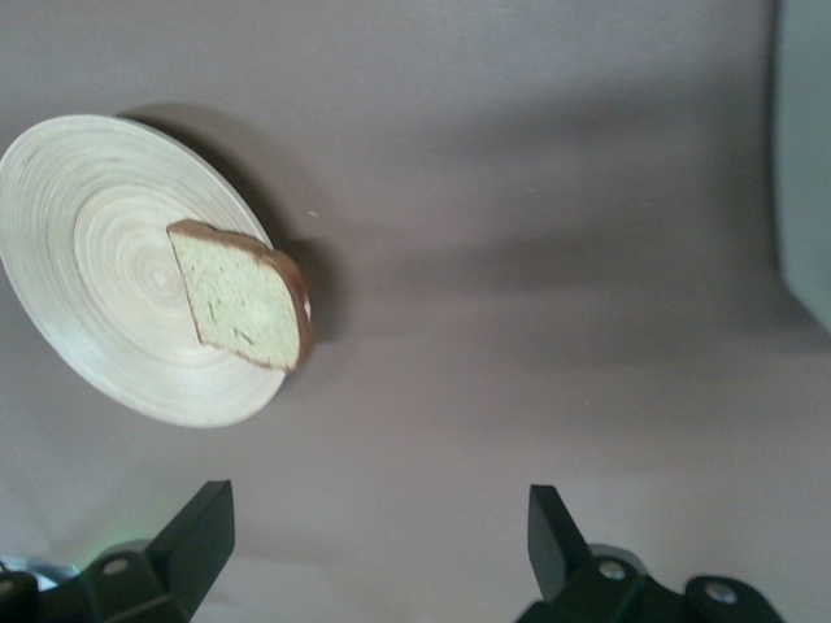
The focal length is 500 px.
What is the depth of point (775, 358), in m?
0.37
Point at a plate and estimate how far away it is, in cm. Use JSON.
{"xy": [94, 187], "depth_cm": 43.6}
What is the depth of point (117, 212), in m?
0.45
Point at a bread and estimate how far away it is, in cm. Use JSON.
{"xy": [243, 286], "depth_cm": 39.8}
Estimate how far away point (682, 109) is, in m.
0.31
